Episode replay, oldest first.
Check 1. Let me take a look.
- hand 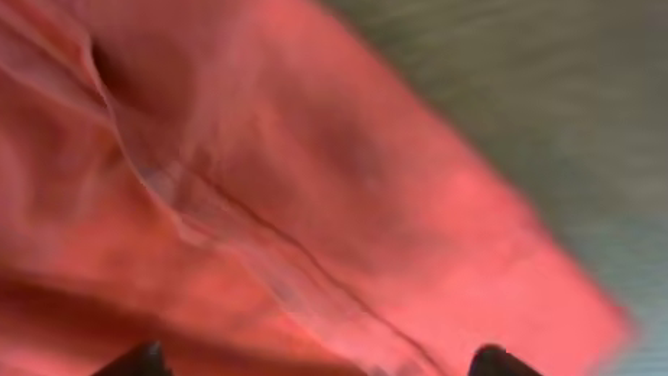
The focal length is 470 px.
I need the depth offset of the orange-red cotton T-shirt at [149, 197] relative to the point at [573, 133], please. by 1.2 in
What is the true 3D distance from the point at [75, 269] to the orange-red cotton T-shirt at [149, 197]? Roughly 2.0 in.
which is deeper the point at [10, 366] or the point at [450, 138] The more distant is the point at [10, 366].
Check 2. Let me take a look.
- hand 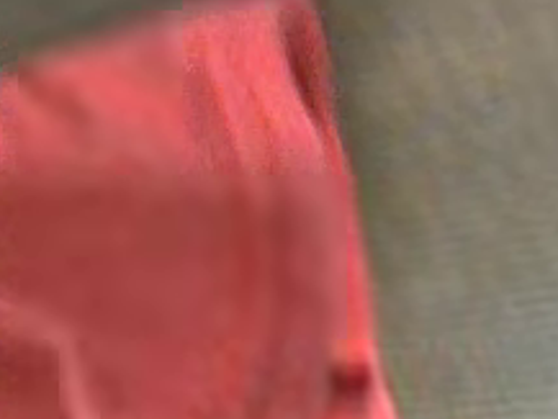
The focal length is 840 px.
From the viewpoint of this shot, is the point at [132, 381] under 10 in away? Yes
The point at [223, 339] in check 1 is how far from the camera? 7.1 in from the camera.
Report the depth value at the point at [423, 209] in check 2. Around 5.6 in.
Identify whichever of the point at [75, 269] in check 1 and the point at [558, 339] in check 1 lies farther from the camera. The point at [75, 269] in check 1 is more distant.
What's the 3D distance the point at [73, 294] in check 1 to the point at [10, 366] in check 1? About 1.9 in apart.
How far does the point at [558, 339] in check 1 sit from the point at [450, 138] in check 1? Around 2.9 in.
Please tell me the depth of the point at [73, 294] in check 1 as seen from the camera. The camera is 7.9 in from the point at [73, 294] in check 1.
